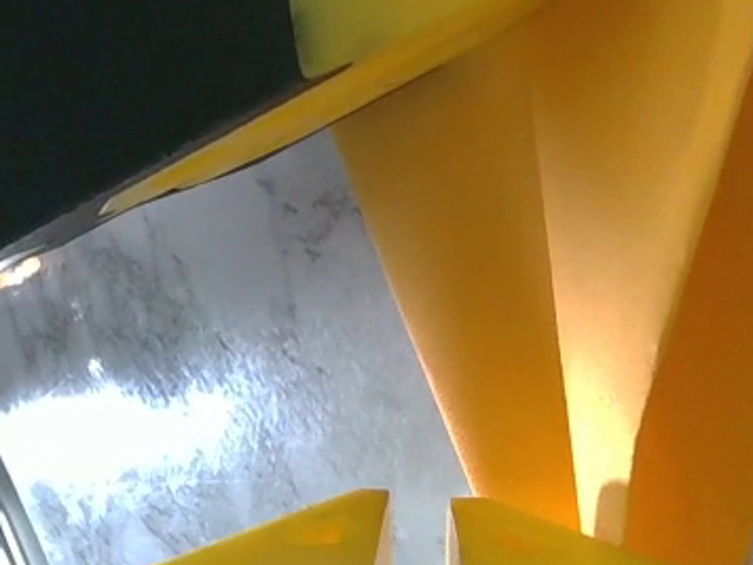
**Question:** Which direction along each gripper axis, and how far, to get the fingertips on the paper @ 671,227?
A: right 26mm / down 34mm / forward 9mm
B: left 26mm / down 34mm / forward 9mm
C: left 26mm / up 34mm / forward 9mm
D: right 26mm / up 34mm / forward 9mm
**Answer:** D

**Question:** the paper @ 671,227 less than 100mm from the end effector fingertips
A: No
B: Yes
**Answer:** B

